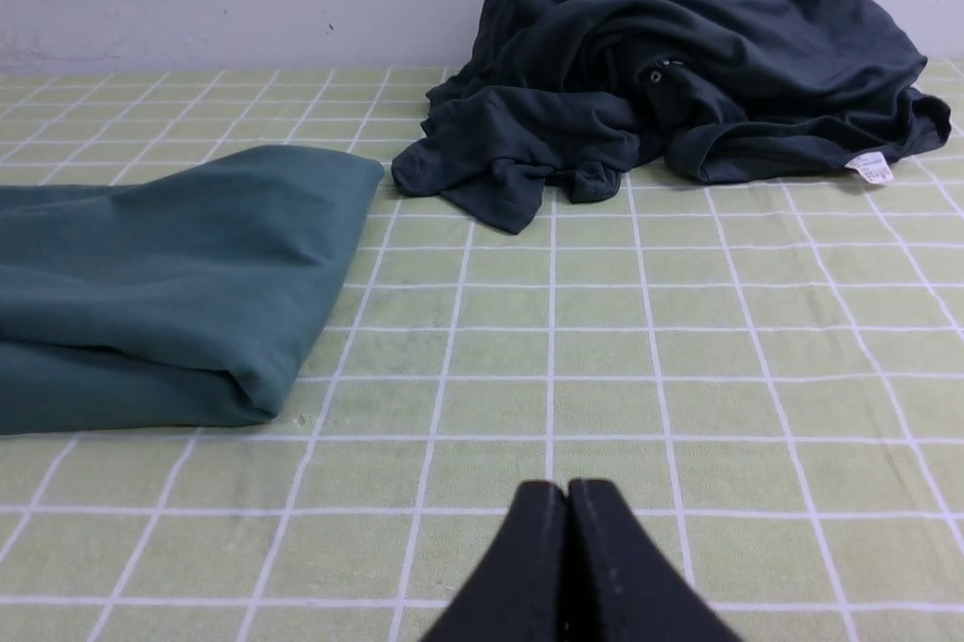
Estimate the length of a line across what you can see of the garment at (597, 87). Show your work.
True size: about 32.0 cm
Edge pixels: (422, 120), (901, 30)
Size in pixels = sqrt((901 - 422)^2 + (120 - 30)^2) = 487 px
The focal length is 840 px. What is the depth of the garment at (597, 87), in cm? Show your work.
Distance from the camera = focal length * true size / size in pixels = 840 * 32.0 / 487 = 55.2 cm
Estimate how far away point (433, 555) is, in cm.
29.6
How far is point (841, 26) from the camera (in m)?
0.557
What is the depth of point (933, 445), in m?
0.335
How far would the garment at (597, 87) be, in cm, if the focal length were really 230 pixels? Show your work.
Distance from the camera = focal length * true size / size in pixels = 230 * 32.0 / 487 = 15.1 cm
